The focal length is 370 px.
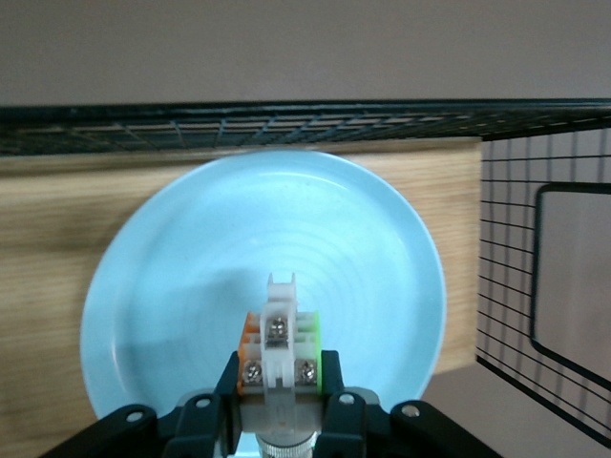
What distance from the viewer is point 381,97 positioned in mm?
369

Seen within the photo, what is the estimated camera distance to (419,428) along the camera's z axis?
101mm

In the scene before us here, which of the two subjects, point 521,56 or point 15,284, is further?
point 521,56

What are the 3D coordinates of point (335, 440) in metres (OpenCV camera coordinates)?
(0.007, 0.051, 0.090)

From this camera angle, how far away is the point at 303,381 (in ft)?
0.419

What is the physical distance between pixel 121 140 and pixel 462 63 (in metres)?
0.370

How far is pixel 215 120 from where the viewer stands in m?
0.114

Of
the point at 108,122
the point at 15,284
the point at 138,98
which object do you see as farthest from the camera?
the point at 138,98

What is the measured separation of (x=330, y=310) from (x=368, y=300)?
0.085 feet

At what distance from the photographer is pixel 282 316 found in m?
0.128

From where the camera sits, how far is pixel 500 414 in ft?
1.740

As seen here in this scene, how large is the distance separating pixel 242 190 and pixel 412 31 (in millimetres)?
286

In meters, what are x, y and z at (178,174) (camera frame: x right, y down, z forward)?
(-0.071, -0.032, 0.202)

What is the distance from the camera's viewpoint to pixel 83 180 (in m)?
0.193

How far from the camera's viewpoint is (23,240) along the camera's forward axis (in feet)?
0.627

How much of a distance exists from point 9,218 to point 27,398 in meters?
0.101

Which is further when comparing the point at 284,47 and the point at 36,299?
the point at 284,47

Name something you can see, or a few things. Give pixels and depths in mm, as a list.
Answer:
- plate (238, 248): 203 mm
- button (279, 335): 125 mm
